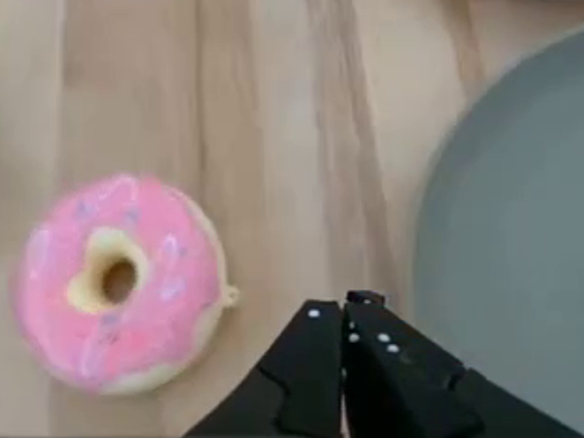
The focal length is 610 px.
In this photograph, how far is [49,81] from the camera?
0.930 ft

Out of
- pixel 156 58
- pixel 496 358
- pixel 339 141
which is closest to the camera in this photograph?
pixel 496 358

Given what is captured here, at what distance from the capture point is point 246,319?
0.767 feet

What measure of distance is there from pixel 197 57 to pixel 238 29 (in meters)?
0.023

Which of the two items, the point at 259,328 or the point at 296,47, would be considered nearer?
the point at 259,328

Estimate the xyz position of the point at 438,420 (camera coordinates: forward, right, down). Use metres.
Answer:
(0.063, 0.015, 0.021)

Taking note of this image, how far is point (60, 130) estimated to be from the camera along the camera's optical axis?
0.274 m

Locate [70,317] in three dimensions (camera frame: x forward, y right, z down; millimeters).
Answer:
(216, -80, 35)

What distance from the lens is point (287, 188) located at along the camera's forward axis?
246 millimetres

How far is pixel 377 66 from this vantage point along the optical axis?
254 mm

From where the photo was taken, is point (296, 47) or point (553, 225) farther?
point (296, 47)

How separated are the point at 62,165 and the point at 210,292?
0.103 meters

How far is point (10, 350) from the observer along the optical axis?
247mm

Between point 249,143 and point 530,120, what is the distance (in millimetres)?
110

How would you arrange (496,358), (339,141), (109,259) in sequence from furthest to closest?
(339,141) → (109,259) → (496,358)

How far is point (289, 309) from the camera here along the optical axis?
0.760 feet

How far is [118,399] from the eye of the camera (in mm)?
234

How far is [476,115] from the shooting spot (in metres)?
0.217

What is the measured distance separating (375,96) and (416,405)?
0.651 ft

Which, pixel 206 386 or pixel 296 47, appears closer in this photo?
pixel 206 386

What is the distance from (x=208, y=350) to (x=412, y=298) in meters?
0.082

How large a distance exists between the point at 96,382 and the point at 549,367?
152 mm

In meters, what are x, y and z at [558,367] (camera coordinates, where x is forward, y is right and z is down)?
(0.203, 0.088, 0.049)
